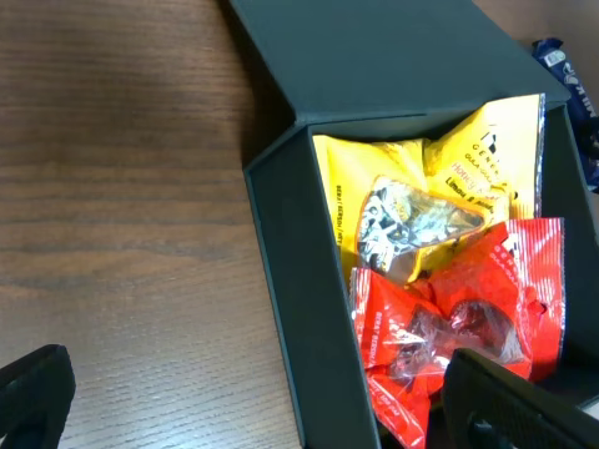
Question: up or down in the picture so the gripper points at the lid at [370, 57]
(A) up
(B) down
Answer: A

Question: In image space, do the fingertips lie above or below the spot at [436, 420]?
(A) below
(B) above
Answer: B

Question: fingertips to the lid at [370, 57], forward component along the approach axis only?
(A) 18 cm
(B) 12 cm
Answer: A

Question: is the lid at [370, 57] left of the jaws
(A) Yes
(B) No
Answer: B

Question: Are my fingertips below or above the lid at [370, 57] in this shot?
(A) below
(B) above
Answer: A

